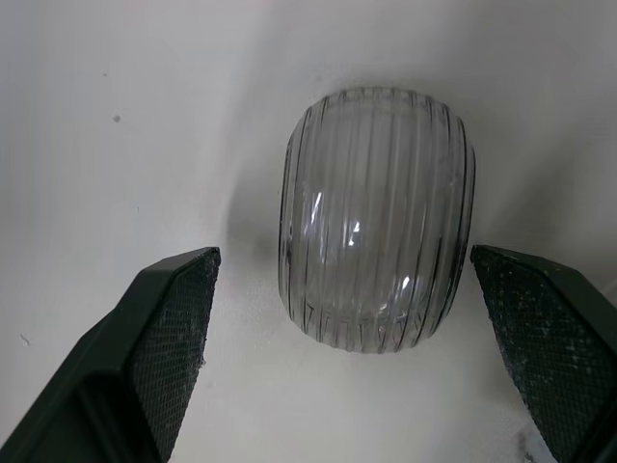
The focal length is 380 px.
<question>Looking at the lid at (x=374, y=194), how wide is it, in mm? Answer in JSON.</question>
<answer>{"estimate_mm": 43}</answer>
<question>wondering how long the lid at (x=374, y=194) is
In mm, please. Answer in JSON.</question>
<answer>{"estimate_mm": 63}</answer>
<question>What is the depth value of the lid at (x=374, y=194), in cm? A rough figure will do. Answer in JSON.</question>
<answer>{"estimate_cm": 8}</answer>
